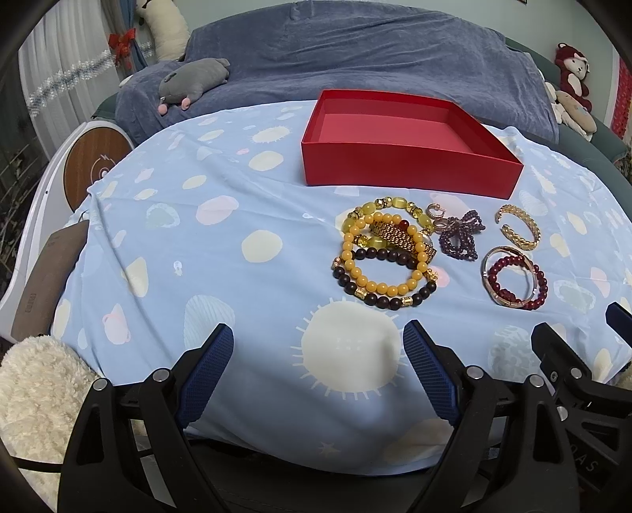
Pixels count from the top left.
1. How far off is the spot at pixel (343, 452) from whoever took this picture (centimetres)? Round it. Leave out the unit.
10
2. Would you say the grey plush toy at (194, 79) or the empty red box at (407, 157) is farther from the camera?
grey plush toy
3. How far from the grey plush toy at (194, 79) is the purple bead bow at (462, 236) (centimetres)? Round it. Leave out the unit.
123
